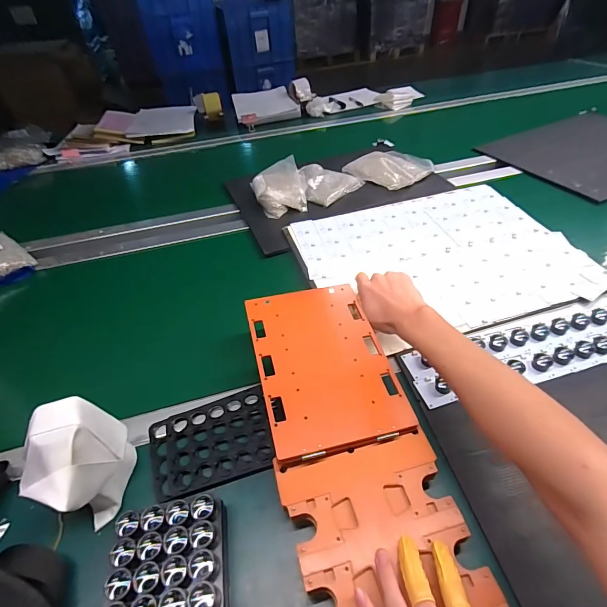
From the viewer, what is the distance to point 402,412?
41.3 centimetres

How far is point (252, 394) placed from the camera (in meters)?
0.491

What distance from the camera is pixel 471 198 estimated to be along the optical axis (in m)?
0.801

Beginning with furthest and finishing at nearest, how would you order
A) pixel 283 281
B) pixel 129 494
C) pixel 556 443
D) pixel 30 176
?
pixel 30 176
pixel 283 281
pixel 129 494
pixel 556 443

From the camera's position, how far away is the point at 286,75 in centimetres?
228.9

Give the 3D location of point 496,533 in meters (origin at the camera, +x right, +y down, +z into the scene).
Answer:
(0.200, 0.238, 0.380)

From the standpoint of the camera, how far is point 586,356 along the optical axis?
492mm

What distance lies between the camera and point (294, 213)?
0.813 meters

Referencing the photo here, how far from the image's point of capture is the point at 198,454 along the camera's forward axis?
43.6 cm

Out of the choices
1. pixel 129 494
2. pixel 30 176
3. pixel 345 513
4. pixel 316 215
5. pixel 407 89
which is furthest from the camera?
pixel 407 89

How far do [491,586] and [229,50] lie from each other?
2500 mm

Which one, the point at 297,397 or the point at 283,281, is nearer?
the point at 297,397

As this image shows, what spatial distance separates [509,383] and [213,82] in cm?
238.9

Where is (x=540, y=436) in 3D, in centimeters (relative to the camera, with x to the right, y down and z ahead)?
(19.0, 10.6, 29.4)

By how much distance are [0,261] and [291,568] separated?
0.739 meters

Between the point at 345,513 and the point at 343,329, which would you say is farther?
the point at 343,329

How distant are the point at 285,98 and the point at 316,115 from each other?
0.472ft

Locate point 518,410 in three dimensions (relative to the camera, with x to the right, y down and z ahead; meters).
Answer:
(0.186, 0.093, 0.317)

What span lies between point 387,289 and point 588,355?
28.2 cm

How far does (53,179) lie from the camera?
1122 mm

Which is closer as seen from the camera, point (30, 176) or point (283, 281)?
point (283, 281)

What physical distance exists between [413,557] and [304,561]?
96 millimetres

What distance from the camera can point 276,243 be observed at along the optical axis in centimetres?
73.1
